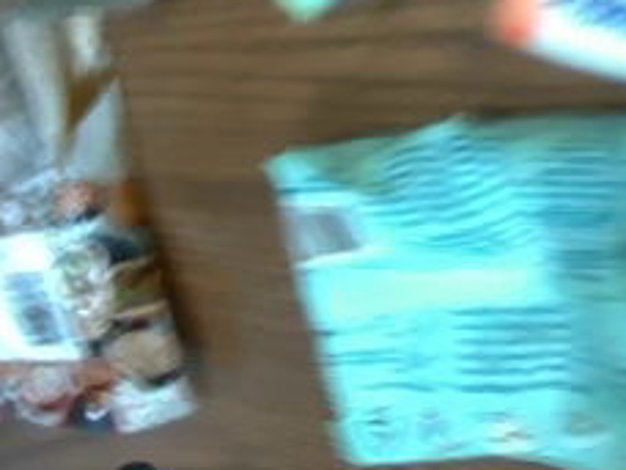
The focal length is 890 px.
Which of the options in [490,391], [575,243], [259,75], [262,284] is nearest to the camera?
[575,243]

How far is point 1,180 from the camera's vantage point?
273 mm

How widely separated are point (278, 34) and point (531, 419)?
109mm

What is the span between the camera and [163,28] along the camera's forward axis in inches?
9.76

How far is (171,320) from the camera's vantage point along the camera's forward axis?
0.286 m

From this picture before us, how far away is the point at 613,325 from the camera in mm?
142

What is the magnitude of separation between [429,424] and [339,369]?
27 mm

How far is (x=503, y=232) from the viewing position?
0.159m

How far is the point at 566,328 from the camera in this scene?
0.520ft

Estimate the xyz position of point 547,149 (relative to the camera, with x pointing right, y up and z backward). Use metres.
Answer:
(0.040, 0.014, -0.146)

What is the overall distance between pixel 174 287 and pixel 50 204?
0.042 m

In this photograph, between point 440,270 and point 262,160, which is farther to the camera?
point 262,160

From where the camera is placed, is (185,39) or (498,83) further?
(185,39)

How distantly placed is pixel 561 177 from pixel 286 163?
7.5 cm

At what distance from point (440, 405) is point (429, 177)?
51 millimetres

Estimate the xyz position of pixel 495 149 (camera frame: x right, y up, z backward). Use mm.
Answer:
(33, 15, -156)

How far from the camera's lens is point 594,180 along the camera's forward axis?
13.7 centimetres

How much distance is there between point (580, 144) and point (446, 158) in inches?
1.22

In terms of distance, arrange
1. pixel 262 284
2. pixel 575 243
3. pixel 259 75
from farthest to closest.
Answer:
pixel 262 284 > pixel 259 75 > pixel 575 243

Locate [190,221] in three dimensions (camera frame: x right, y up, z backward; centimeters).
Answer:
(-3.3, 0.4, -26.5)

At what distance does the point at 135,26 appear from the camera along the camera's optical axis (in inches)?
10.07

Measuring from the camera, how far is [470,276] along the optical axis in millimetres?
173

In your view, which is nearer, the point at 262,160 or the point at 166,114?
the point at 262,160
